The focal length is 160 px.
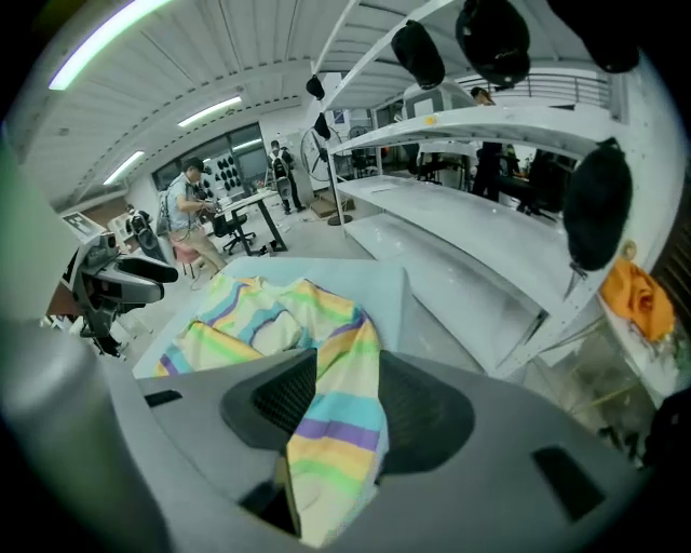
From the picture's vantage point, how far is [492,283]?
2.721ft

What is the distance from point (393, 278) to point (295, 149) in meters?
4.476

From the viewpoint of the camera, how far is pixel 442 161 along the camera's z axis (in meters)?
2.019

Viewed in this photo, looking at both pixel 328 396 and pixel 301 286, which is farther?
pixel 301 286

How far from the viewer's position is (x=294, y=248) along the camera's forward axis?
2009 mm

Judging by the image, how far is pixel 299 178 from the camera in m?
3.711

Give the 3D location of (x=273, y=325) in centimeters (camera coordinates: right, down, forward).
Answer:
(-13.1, 9.3, 26.6)

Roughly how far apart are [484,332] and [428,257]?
65.4 centimetres

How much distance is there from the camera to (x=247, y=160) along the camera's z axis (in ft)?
11.146

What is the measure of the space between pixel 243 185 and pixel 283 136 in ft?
5.474

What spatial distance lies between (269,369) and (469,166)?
7.472 feet

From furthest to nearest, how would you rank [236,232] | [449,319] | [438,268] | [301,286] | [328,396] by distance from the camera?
[236,232] → [438,268] → [449,319] → [301,286] → [328,396]

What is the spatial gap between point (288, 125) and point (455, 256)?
4512 millimetres

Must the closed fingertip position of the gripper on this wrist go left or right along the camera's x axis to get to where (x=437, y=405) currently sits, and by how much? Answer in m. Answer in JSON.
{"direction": "right", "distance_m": 0.047}

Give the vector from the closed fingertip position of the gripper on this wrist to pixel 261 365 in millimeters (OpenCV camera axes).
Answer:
(-37, -6, -35)

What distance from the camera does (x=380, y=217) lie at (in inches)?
74.33

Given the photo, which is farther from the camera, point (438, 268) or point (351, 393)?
point (438, 268)

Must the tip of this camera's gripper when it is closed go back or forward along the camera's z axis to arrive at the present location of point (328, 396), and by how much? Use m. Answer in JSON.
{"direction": "forward", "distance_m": 0.060}

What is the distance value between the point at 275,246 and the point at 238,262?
1.703 metres

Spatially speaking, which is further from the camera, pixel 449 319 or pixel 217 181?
pixel 217 181

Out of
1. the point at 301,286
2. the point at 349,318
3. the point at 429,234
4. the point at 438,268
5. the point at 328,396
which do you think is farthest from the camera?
the point at 429,234

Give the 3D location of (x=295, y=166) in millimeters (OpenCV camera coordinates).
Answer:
(-1307, -2632, 3527)

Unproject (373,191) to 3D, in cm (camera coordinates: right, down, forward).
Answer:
(17.8, -58.1, 108.8)

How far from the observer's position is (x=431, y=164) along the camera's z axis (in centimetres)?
192.3

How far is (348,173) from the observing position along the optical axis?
14.208ft

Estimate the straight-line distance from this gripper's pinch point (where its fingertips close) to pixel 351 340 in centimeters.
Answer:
13.3

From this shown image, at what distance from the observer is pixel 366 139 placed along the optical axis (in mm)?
786
